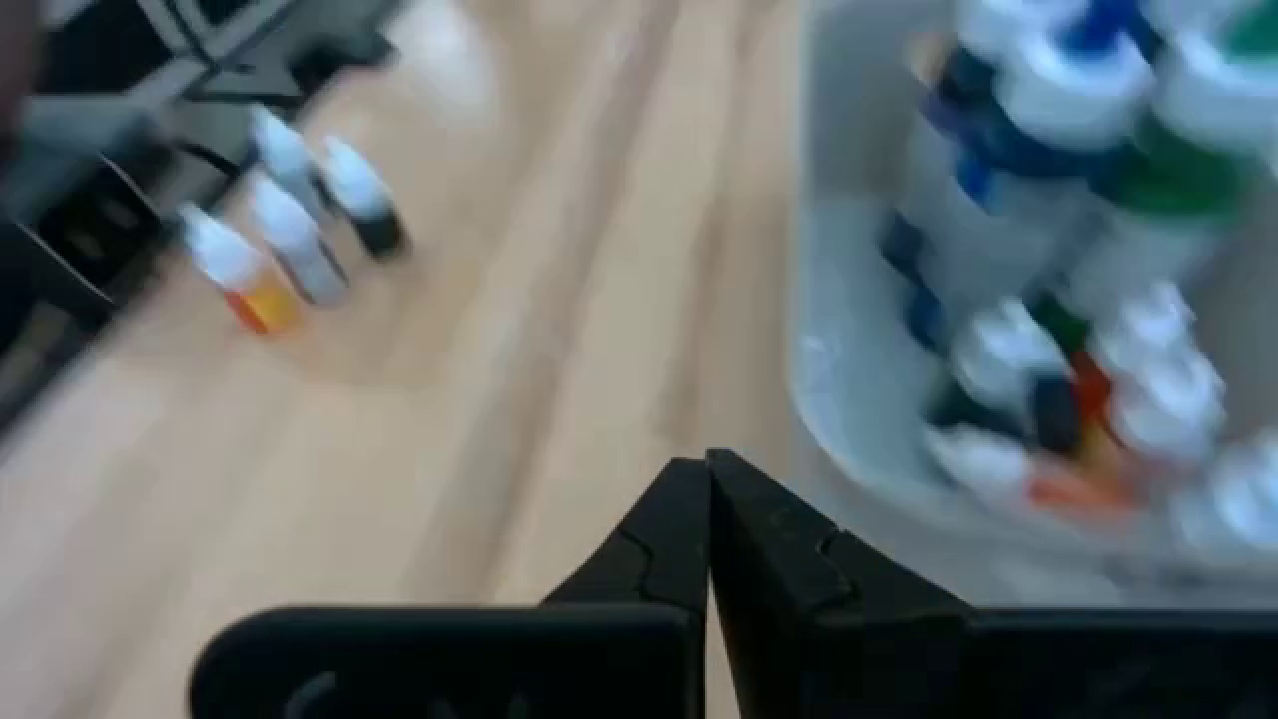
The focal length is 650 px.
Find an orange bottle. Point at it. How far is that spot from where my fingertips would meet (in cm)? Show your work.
Where the fingertips would meet: at (705, 473), depth ≈ 10.9 cm
Orange bottle: at (232, 262), depth ≈ 22.6 cm
Ahead = object depth − fingertip depth = 22.6 − 10.9 = 11.7 cm
Right of the fingertips ≈ -15.5 cm
Down from the fingertips ≈ -5.4 cm
Distance = √(ahead² + right² + down²) = √(11.7² + (-15.5)² + (-5.4)²) = 20.2 cm
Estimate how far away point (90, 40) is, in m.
1.822
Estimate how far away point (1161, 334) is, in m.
0.170
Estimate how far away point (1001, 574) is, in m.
0.171
